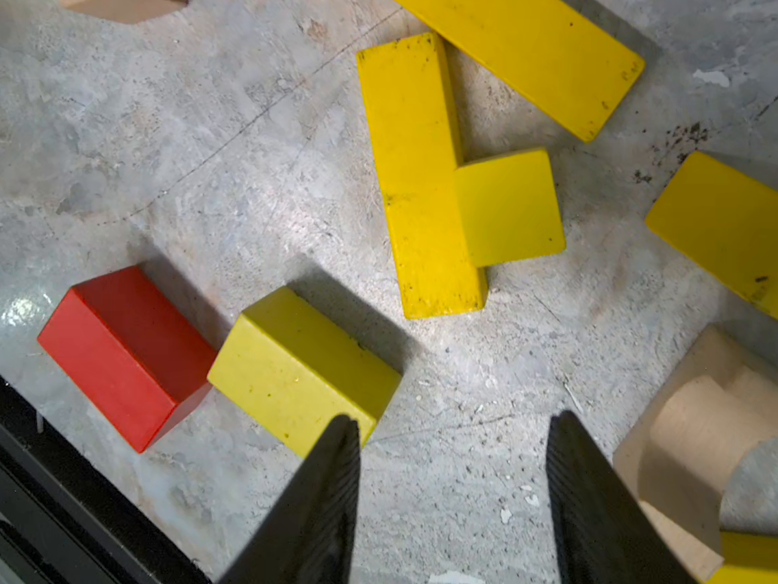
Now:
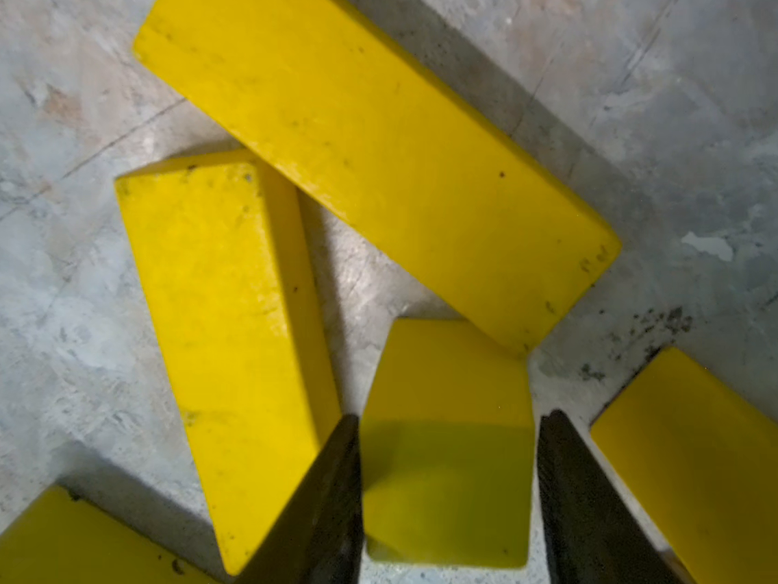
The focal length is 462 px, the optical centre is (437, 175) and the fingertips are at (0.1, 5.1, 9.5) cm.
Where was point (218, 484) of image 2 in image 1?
[403, 247]
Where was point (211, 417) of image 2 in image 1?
[402, 197]
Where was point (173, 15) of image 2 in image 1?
out of view
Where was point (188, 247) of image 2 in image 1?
[394, 85]
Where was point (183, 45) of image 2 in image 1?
out of view
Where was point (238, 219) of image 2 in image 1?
[423, 66]
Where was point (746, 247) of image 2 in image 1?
[737, 75]
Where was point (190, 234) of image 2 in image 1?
[396, 77]
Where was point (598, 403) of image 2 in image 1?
[648, 200]
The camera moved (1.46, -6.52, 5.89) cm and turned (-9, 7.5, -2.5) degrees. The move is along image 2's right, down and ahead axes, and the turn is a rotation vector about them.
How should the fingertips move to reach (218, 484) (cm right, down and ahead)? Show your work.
Same point in image 1: (403, 247)
Lens distortion: small
Without the rotation = (403, 247) rotated by (9, -7.5, 2.5) degrees = (340, 172)
Shift in y = 172 - 484 = -312 px
Pixels from centre = 172 - 175 = -3 px
Depth = (focal length × move down - pixels from centre × move ahead) / shift = (462 × (-6.52) - (-3) × 5.89) / (-312) = (-3012.24 - (-17.67)) / (-312) = -2994.57 / (-312) = 9.6 cm
Right of the camera ≈ -4.6 cm
Down from the camera ≈ 6.0 cm
From the fingertips = (right, down, depth) - fingertips = (-4.6, 6.0, 9.6) - (0.1, 5.1, 9.5) = (-4.7, 0.9, 0.1) cm
Between the fingers? maybe
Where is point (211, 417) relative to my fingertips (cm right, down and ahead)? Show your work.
Same point in image 1: (402, 197)
Lens distortion: small
Without the rotation = (402, 197) rotated by (9, -7.5, 2.5) degrees = (340, 121)
Shift in y = 121 - 417 = -296 px
Pixels from centre = 121 - 175 = -54 px
Depth = (focal length × move down - pixels from centre × move ahead) / shift = (462 × (-6.52) - (-54) × 5.89) / (-296) = (-3012.24 - (-318.06)) / (-296) = -2694.18 / (-296) = 9.1 cm
Right of the camera ≈ -4.5 cm
Down from the camera ≈ 4.4 cm
From the fingertips = (right, down, depth) - fingertips = (-4.5, 4.4, 9.1) - (0.1, 5.1, 9.5) = (-4.6, -0.7, -0.4) cm
Between the fingers? maybe
